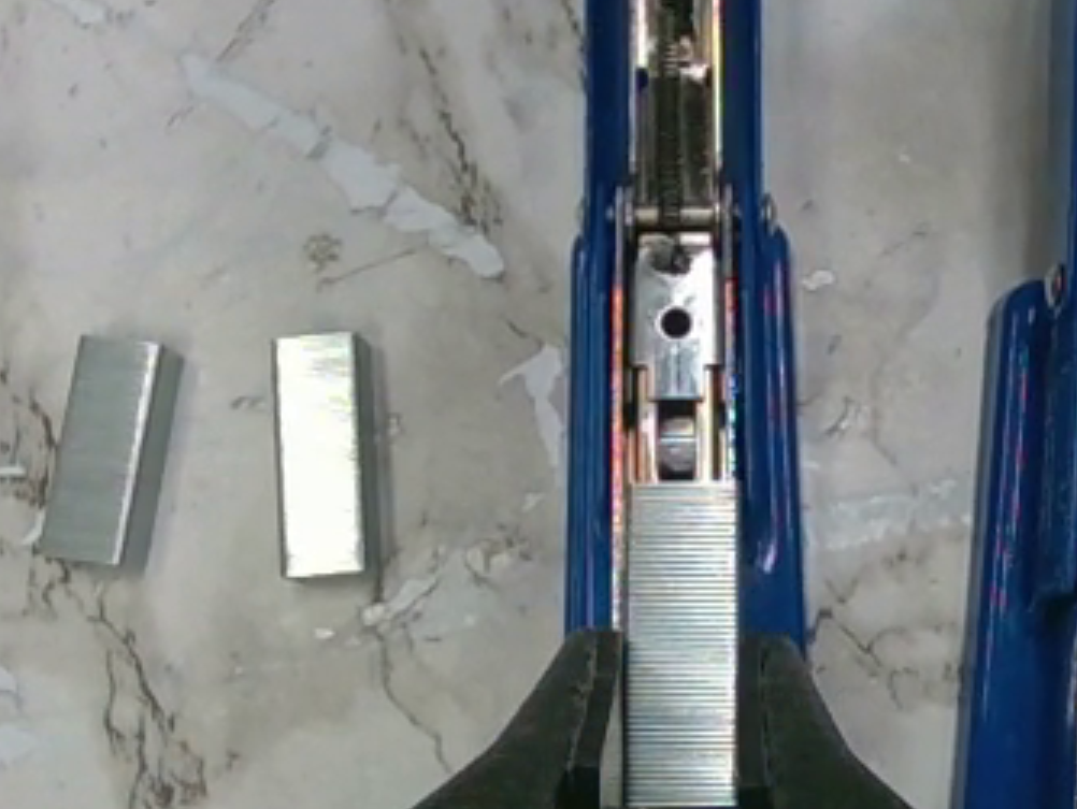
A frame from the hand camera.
Q1. Width across the silver staple strip @ x=675, y=510, please. In millimeters, please. Roughly is fine. Tell me briefly.
A1. About 11 mm.

